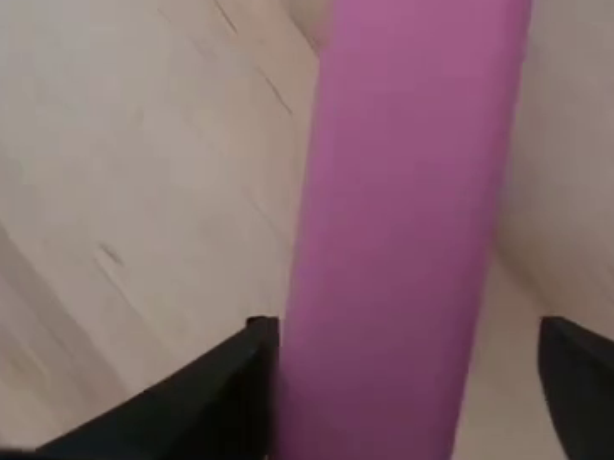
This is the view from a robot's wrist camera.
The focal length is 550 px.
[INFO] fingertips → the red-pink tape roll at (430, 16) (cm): 6.1
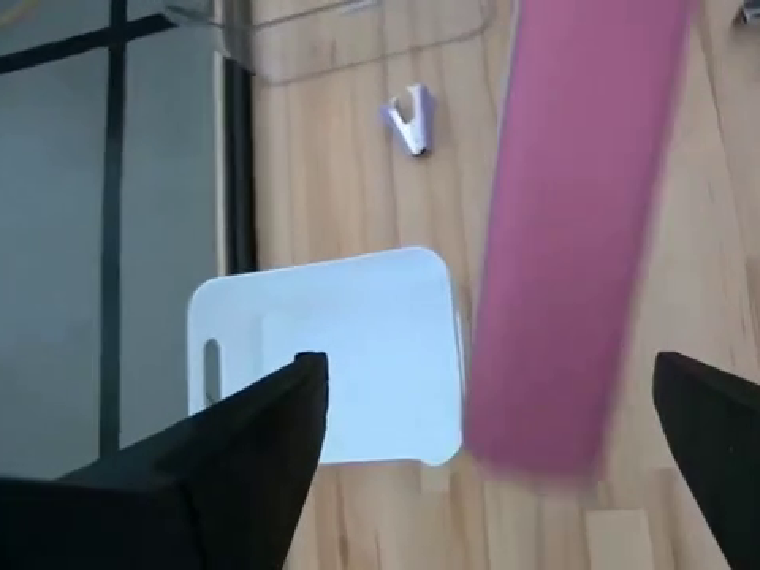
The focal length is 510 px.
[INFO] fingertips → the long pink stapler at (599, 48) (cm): 6.8
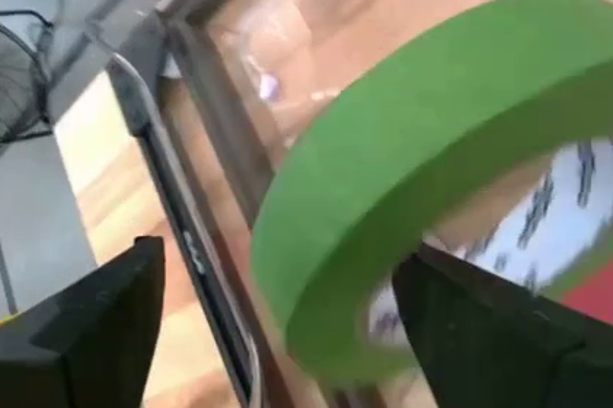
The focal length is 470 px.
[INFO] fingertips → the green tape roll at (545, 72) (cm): 6.3
